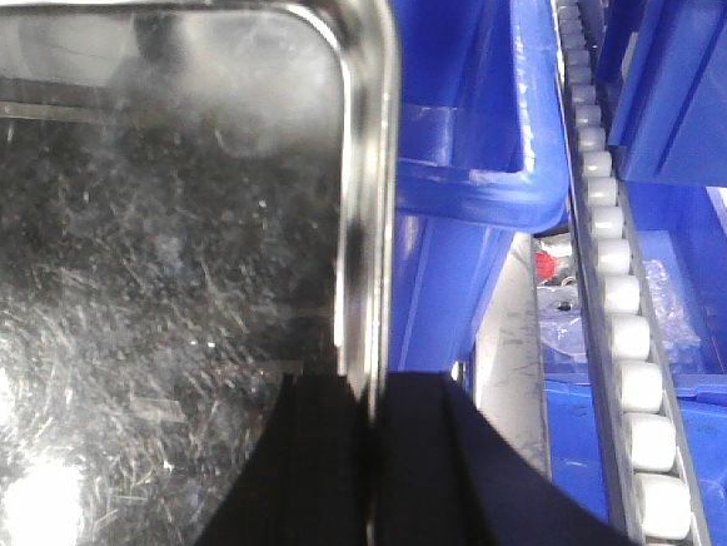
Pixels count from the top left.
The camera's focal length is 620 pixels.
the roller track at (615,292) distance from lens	16 inches
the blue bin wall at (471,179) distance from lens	9 inches
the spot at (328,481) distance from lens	3 inches
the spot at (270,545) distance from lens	3 inches
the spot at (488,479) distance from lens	3 inches
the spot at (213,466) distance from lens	6 inches
